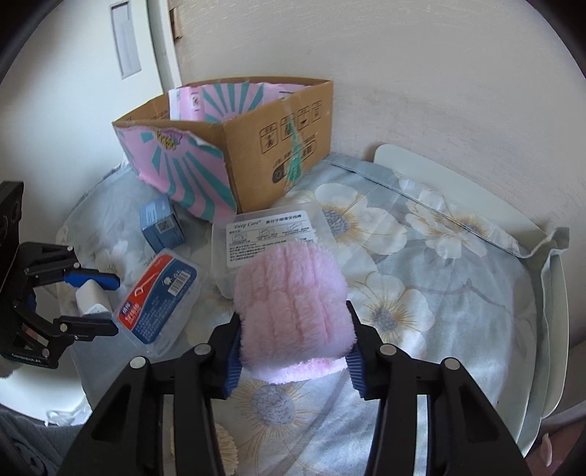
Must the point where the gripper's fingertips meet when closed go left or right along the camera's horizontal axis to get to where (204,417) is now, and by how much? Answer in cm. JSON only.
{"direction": "left", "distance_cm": 2.5}

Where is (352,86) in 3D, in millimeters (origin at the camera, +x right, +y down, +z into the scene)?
(73, -191, 210)

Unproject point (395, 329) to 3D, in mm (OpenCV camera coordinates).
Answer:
(72, 57, 137)

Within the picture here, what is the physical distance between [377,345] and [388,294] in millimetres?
82

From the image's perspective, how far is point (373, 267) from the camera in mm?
169

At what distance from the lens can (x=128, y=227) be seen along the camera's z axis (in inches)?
8.49

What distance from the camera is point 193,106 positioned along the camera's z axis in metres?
0.33

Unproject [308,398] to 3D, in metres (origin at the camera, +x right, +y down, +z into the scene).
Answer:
(0.010, 0.092, 0.114)

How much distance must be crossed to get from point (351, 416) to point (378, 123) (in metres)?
0.29

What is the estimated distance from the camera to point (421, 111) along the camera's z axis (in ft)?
0.60

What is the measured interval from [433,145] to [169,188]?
0.31 m

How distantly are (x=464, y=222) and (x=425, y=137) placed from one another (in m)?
0.10

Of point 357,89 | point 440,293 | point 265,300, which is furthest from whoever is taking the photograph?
point 357,89

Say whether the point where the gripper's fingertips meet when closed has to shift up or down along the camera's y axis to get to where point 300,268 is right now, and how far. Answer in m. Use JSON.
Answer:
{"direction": "up", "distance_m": 0.027}

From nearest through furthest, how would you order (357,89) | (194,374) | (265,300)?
(194,374), (265,300), (357,89)

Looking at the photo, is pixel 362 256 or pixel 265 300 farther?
pixel 362 256

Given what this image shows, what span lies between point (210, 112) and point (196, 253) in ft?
0.94

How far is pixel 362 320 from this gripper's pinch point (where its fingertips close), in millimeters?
52

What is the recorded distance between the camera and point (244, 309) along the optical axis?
100mm

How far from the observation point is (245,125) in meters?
0.15

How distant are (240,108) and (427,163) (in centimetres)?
27.5

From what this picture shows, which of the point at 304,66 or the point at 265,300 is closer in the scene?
the point at 265,300

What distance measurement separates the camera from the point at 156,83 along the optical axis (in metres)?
0.30

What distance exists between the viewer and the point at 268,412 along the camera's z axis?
109 millimetres

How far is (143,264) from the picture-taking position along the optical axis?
0.600 ft

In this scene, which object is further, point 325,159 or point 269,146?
point 325,159

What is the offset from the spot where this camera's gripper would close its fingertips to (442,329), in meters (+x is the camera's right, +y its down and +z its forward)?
(0.110, 0.024, 0.002)
